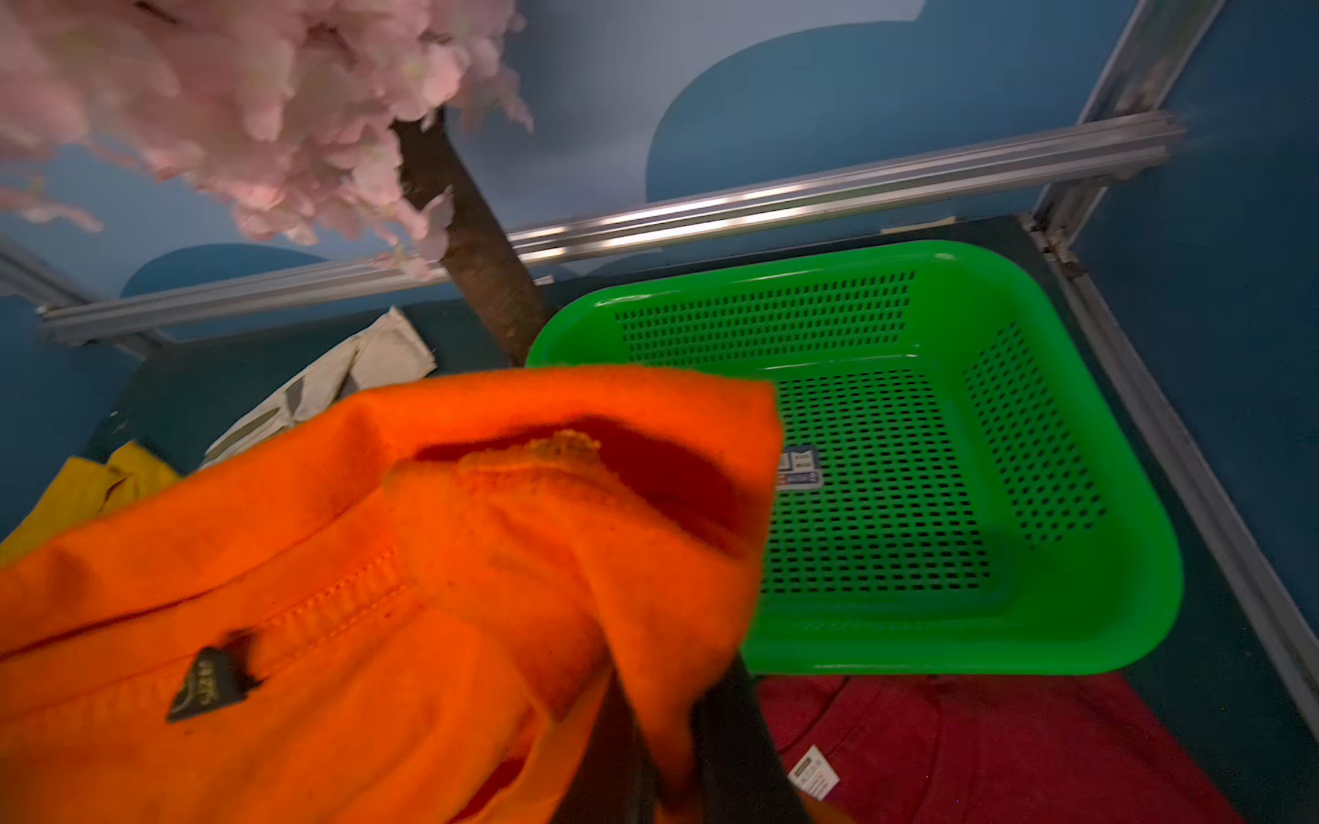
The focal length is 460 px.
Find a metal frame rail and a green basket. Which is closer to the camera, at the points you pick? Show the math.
Metal frame rail: at (784, 198), depth: about 44.3 cm
Green basket: at (929, 643), depth: about 24.0 cm
Comparison: 24.0 < 44.3
Answer: green basket
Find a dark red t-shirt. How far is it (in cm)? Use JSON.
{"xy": [1001, 750], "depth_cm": 27.2}
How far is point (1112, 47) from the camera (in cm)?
36.4
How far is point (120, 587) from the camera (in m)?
0.114
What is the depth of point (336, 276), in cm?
53.5
